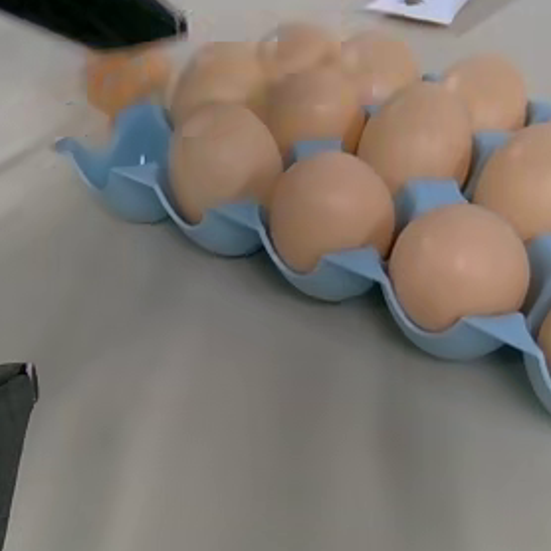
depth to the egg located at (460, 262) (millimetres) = 227
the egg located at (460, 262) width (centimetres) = 3.9
